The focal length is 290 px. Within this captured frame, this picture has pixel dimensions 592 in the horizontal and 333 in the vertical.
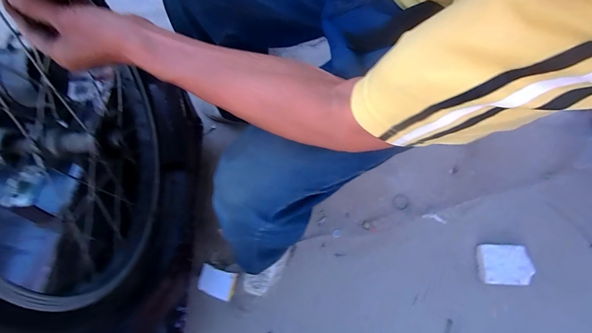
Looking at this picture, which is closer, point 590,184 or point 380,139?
point 380,139

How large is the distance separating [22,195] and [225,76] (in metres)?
0.328

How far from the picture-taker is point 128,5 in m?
1.017

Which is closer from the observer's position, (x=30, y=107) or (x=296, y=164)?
(x=296, y=164)

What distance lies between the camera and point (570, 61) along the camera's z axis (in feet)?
0.454

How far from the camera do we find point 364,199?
0.878m

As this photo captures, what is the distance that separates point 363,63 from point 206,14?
279 millimetres

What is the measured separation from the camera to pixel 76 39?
30.3cm

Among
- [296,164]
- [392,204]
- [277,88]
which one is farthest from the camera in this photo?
[392,204]

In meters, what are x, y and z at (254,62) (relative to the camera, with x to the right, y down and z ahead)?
(-0.045, -0.114, 0.321)

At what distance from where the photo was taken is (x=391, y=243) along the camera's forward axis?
2.756ft

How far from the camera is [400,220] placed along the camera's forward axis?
2.818ft

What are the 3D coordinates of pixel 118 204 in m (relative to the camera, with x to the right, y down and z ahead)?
(-0.264, 0.056, 0.437)

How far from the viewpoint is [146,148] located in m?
0.571

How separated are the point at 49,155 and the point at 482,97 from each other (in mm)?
475

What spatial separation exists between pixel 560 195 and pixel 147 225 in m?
1.083

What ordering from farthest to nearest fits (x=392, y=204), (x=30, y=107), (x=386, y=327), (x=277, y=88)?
1. (x=392, y=204)
2. (x=386, y=327)
3. (x=30, y=107)
4. (x=277, y=88)

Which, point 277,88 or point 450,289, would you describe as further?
point 450,289

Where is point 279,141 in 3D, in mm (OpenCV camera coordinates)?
(-21, -31, 355)

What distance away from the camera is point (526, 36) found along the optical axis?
14.7 cm

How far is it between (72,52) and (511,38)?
39.2cm

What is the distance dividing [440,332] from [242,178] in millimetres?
739

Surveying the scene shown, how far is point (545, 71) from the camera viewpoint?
149mm
